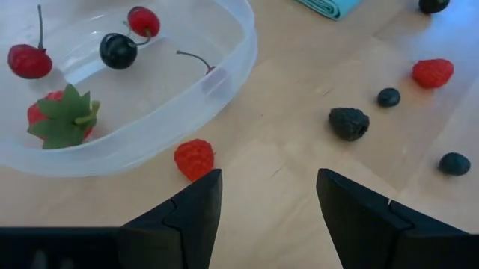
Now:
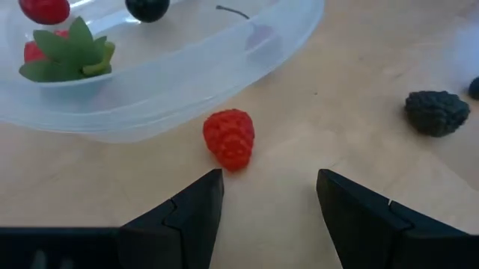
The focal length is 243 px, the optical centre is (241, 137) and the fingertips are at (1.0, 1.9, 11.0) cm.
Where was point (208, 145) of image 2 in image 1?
[179, 168]
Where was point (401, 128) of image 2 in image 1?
[327, 136]
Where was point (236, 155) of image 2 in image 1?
[201, 174]
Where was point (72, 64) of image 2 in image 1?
[66, 119]
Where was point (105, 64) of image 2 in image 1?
[93, 116]
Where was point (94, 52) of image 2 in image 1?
[83, 107]
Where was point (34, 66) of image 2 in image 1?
[38, 126]
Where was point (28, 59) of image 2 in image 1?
[32, 120]
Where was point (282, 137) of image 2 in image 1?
[237, 155]
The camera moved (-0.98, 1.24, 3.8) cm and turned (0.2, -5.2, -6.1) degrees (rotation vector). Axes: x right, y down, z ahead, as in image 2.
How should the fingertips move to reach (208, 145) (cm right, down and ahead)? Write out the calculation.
Same point in image 1: (179, 168)
Lens distortion: small
Corrected for the turn = (179, 168) rotated by (-0.2, 5.2, 6.1) degrees = (199, 163)
Parallax in y = 163 - 145 = 18 px
Pixels from centre = 163 - 137 = 26 px
Depth = (focal length * move down - pixels from centre * move ahead) / parallax = (243 * 1.24 - 26 * 3.8) / 18 = (301.32 - 98.8) / 18 = 202.52 / 18 = 11.3 cm
Right of the camera = (x - centre x) * depth / focal length = (208 - 241) * 11.3 / 243 = -1.5 cm
Down from the camera = (y - centre y) * depth / focal length = (145 - 137) * 11.3 / 243 = 0.4 cm
Offset = (right, down, depth) - fingertips = (-1.5, 0.4, 11.3) - (1.0, 1.9, 11.0) = (-2.5, -1.5, 0.3) cm
Would the fingertips close on that exact spot? maybe
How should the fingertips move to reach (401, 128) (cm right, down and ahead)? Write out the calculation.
Same point in image 1: (327, 136)
Lens distortion: small
Corrected for the turn = (327, 136) rotated by (-0.2, 5.2, 6.1) degrees = (352, 148)
Parallax in x = 352 - 401 = -49 px
Pixels from centre = 352 - 241 = 111 px
Depth = (focal length * move right - pixels from centre * move ahead) / parallax = (243 * (-0.98) - 111 * 3.8) / (-49) = (-238.14 - 421.8) / (-49) = -659.94 / (-49) = 13.5 cm
Right of the camera = (x - centre x) * depth / focal length = (401 - 241) * 13.5 / 243 = 8.9 cm
Down from the camera = (y - centre y) * depth / focal length = (128 - 137) * 13.5 / 243 = -0.5 cm
Offset = (right, down, depth) - fingertips = (8.9, -0.5, 13.5) - (1.0, 1.9, 11.0) = (7.9, -2.4, 2.5) cm
Would the fingertips close on that exact spot? no
